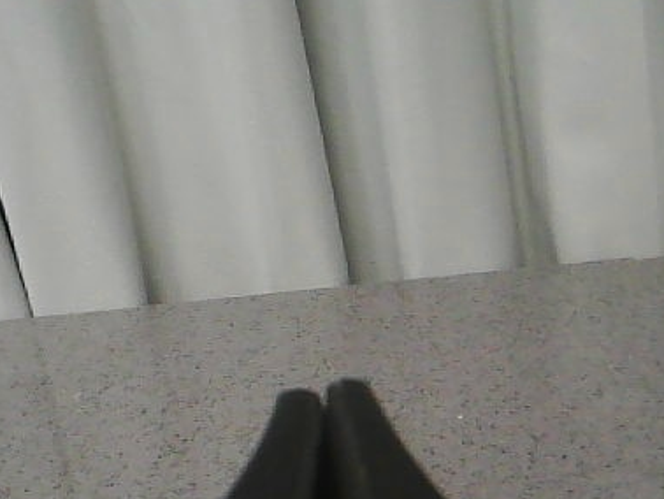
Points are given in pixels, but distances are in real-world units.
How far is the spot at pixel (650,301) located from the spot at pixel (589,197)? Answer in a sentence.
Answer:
The 3D distance between the spot at pixel (650,301) and the spot at pixel (589,197) comes to 99 mm.
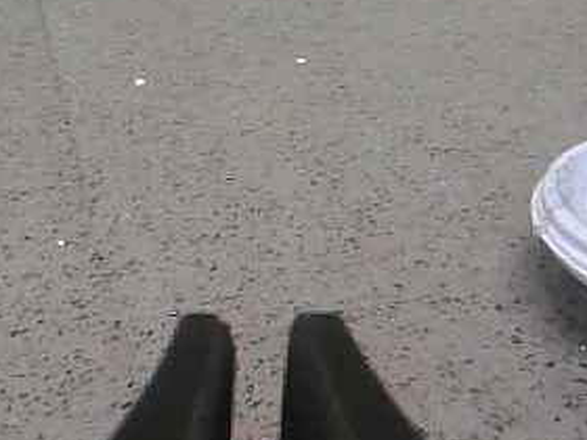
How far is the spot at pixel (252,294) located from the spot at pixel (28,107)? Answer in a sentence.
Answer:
The 3D distance between the spot at pixel (252,294) and the spot at pixel (28,107) comes to 189 mm.
